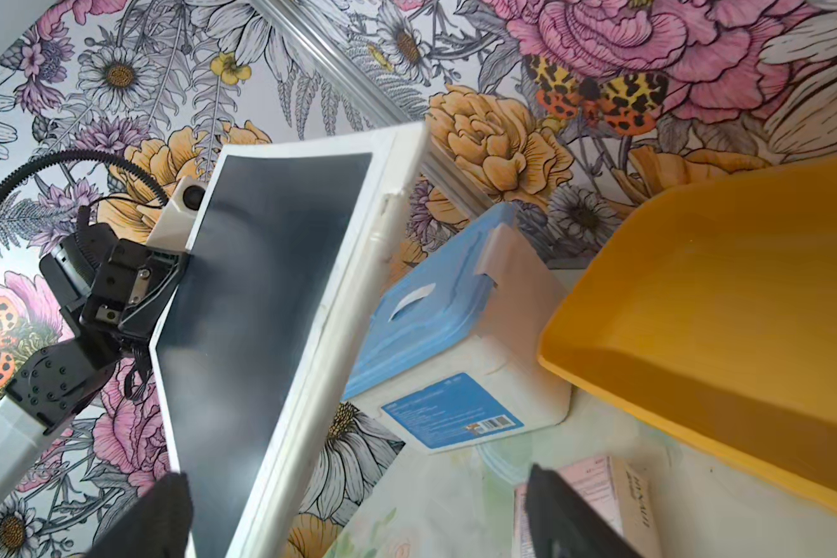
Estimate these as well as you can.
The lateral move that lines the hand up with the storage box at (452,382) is 11 centimeters right.
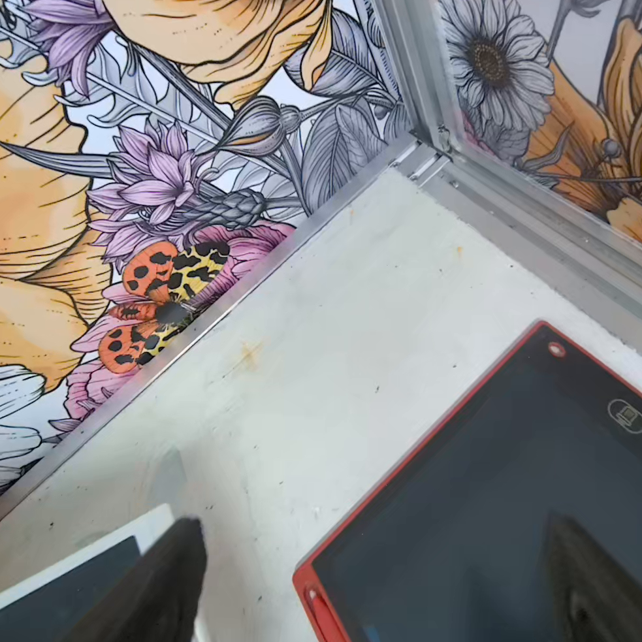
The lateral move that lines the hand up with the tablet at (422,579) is 3 centimeters right.
